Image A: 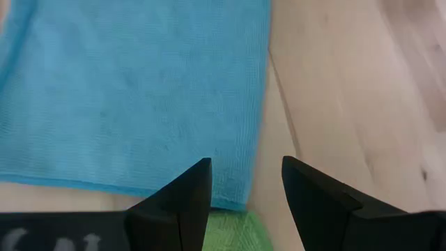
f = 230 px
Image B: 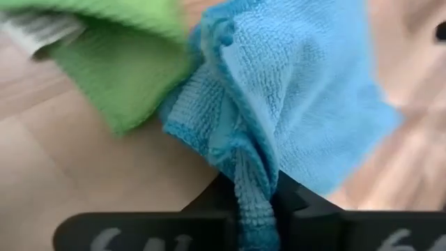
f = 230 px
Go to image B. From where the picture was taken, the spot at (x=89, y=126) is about 8.2 centimetres away.
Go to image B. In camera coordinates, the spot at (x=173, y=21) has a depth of 8.8 centimetres.
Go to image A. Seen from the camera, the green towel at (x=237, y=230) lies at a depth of 13.6 centimetres.
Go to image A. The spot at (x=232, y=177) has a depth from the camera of 14.7 centimetres.
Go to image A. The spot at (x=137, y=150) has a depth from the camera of 15.4 centimetres.
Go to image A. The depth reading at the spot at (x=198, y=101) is 16.0 centimetres.
